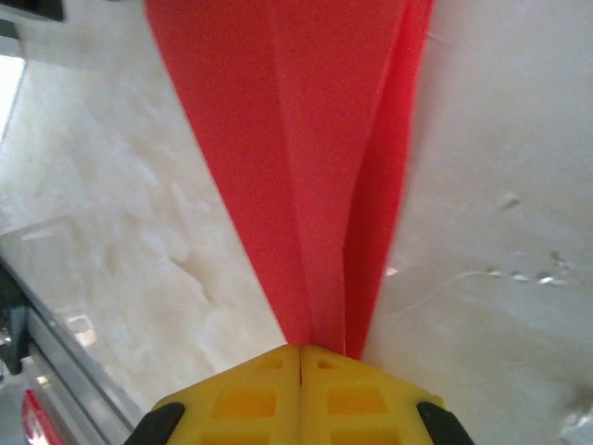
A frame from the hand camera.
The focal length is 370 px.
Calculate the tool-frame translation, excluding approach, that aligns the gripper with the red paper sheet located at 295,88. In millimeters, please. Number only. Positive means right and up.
(-1, 64)
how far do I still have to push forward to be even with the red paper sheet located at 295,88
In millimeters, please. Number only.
22
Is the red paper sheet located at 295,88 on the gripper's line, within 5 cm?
No.
